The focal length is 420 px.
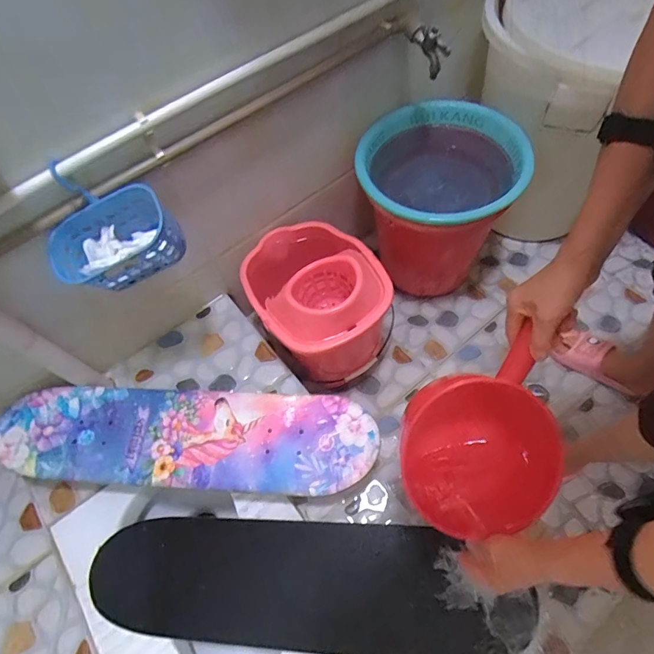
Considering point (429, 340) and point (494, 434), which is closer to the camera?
point (494, 434)

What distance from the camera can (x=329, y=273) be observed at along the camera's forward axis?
0.967 m

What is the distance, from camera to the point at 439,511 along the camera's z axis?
1.846 ft

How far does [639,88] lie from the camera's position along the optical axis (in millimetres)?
383

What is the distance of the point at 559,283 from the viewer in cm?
45.0

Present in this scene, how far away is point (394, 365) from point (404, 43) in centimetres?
73.6

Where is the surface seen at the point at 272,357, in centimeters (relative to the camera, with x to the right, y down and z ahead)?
(-13.3, 7.6, 102.6)

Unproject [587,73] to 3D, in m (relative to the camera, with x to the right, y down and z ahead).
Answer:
(0.496, -0.481, 0.802)

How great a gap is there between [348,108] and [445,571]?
0.920 meters

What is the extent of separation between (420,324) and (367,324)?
1.186 feet

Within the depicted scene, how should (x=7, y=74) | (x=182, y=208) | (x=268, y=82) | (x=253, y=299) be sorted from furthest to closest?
(x=253, y=299), (x=182, y=208), (x=268, y=82), (x=7, y=74)

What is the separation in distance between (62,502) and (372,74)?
111.4 centimetres

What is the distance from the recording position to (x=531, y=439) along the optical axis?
61.8cm

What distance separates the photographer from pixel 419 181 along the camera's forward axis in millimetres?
1035

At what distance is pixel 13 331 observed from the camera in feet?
2.500

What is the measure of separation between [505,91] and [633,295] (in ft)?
2.104

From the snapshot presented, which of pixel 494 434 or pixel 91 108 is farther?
pixel 91 108

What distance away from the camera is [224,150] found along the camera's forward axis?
81.8 centimetres

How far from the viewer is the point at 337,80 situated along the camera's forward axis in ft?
2.824

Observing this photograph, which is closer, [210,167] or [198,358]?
[210,167]

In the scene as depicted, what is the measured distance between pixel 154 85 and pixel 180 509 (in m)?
0.889

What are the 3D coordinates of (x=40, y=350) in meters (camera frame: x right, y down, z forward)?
(-0.550, 0.046, 0.818)

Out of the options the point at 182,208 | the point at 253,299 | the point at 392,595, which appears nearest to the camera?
the point at 392,595
